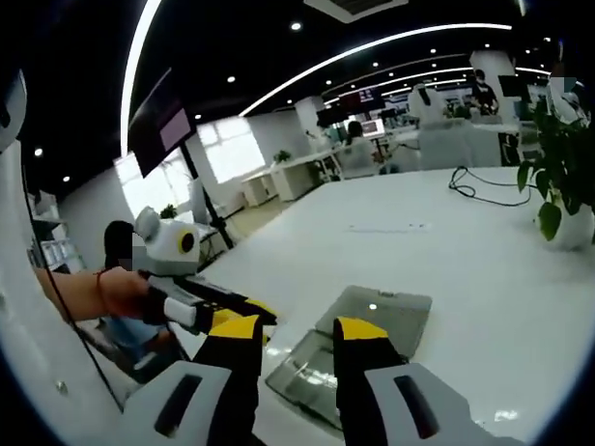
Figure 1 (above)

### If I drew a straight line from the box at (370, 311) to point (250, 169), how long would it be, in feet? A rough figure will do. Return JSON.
{"answer_ft": 19}

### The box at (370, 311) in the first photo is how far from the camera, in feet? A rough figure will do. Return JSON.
{"answer_ft": 1}

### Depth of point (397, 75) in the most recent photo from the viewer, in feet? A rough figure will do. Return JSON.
{"answer_ft": 15}

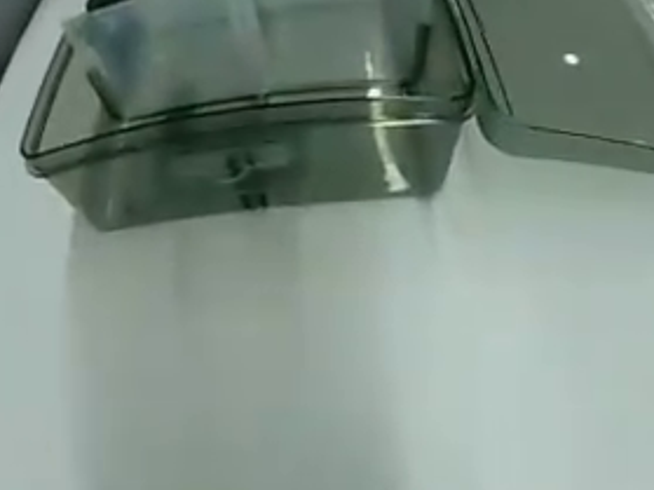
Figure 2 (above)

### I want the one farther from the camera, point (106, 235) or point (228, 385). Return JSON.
{"answer": "point (106, 235)"}

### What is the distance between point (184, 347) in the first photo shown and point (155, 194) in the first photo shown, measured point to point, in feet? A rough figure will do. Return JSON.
{"answer_ft": 16}

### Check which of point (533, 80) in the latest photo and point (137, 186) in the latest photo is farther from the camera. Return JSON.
{"answer": "point (533, 80) in the latest photo"}

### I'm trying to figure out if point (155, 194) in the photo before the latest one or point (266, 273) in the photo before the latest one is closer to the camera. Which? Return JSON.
{"answer": "point (266, 273) in the photo before the latest one"}

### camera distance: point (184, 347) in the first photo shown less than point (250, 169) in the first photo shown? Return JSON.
{"answer": true}

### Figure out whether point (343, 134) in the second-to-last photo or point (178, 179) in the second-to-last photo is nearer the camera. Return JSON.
{"answer": "point (343, 134) in the second-to-last photo"}

